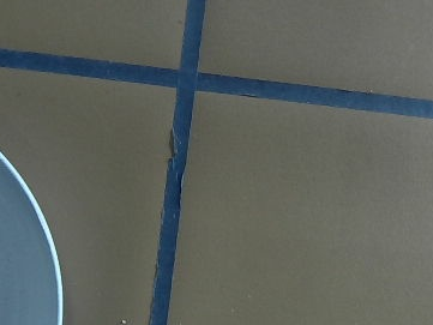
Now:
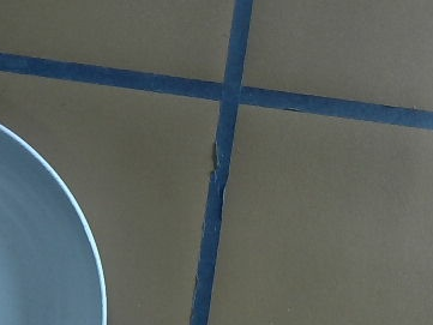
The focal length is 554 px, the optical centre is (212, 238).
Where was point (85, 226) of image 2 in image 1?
[40, 217]
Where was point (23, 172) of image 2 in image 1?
out of view
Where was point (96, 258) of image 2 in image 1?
[52, 249]
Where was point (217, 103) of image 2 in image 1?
[174, 90]
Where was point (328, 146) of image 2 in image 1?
[285, 132]
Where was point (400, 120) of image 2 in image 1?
[356, 104]
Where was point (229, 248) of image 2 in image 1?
[189, 236]
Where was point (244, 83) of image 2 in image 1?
[200, 69]
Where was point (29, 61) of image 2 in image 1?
out of view
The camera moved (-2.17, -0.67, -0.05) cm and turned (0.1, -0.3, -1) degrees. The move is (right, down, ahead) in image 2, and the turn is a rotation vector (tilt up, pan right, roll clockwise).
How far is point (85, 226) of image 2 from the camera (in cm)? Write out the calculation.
Same point in image 1: (40, 217)
Lens distortion: small
With the camera's turn undone = (40, 217) rotated by (-0.1, 0.3, 1) degrees = (44, 215)
Disparity in x = 44 − 85 = -41 px
Pixels from centre = 44 − 212 = -168 px
Depth = (focal length × move right − pixels from centre × move ahead) / disparity = (554 × (-2.17) − (-168) × (-0.05)) / (-41) = (-1202.18 − 8.4) / (-41) = -1210.58 / (-41) = 29.5 cm
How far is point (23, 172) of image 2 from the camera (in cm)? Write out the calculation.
Same point in image 1: out of view, so can't triangulate
Depth ≈ 30.2 cm
